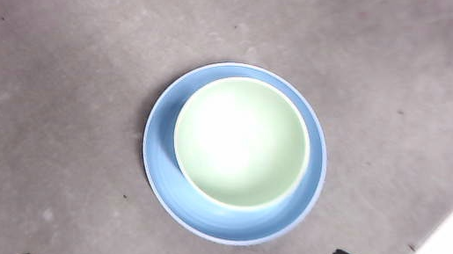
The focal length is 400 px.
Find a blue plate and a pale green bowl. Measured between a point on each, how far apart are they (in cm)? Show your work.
Blue plate: pixel (222, 224), depth ≈ 42.7 cm
Pale green bowl: pixel (242, 140), depth ≈ 45.4 cm
Offset across the image ≈ 9.6 cm
Depth offset = 45.4 − 42.7 = 2.7 cm
Total distance = √(offset across the image² + depth offset²) = √(9.6² + 2.7²) = 10.0 cm
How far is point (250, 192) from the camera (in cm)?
41.5
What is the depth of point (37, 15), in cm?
45.7
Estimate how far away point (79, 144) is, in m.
0.433
